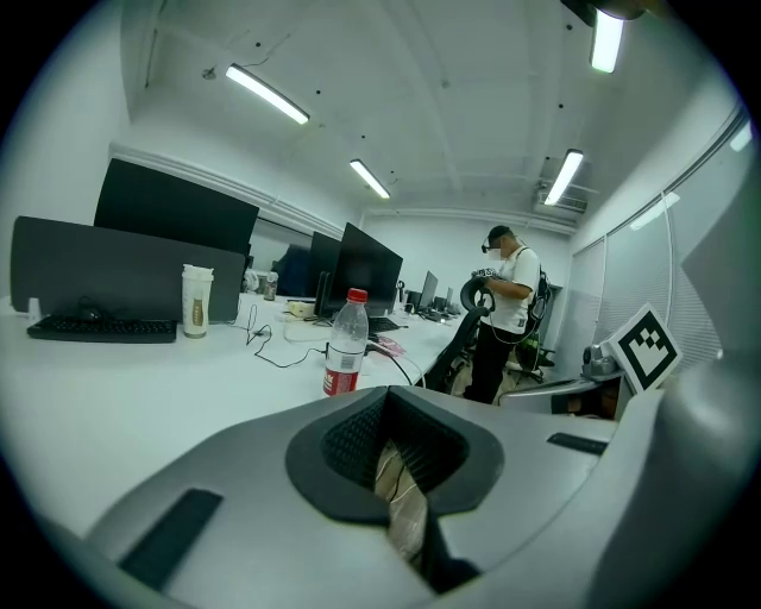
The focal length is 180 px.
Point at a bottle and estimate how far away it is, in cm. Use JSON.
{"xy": [346, 345], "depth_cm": 28.8}
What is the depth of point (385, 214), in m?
4.13
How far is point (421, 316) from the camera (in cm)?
183.1
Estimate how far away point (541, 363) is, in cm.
215.4
